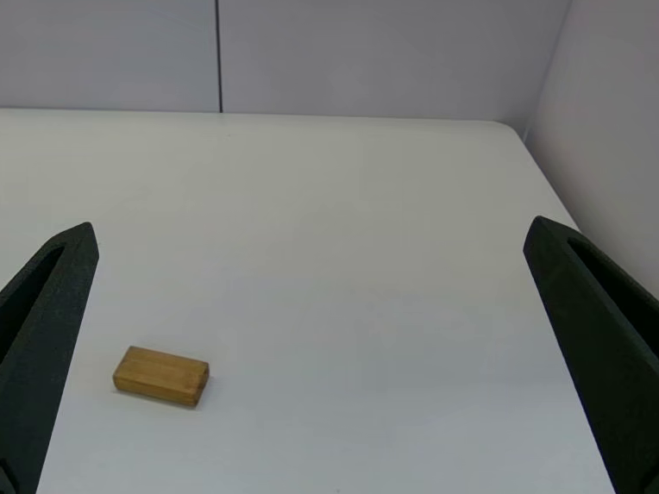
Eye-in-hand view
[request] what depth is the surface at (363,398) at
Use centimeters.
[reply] 35
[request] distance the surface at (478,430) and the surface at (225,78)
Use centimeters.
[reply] 46
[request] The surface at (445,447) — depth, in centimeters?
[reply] 33
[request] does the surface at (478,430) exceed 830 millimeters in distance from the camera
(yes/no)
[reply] No.
